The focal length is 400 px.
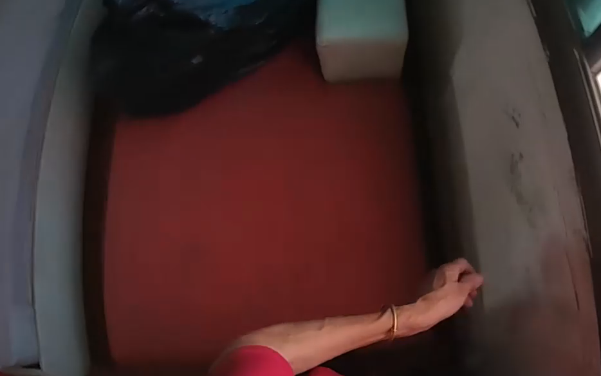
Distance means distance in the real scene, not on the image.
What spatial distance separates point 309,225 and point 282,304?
0.205 meters

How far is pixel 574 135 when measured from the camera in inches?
17.07

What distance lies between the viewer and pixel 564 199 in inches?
18.55

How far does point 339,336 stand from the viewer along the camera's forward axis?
42.0 centimetres

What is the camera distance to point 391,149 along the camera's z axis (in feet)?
3.374

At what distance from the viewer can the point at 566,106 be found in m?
0.450

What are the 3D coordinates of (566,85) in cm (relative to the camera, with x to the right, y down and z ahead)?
(34.8, -15.0, 44.1)

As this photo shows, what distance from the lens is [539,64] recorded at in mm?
519

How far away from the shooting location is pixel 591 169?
39.4cm

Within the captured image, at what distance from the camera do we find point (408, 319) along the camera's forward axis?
17.35 inches

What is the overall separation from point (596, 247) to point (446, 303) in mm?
207

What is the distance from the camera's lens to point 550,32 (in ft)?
1.547

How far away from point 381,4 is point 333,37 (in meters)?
0.143

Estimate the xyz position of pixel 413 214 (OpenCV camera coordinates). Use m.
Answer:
(0.289, 0.068, 0.994)

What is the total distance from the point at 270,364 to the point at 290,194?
0.718 metres

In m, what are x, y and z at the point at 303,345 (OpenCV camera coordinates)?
(-0.003, 0.163, 0.399)

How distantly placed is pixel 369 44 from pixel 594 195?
2.103ft
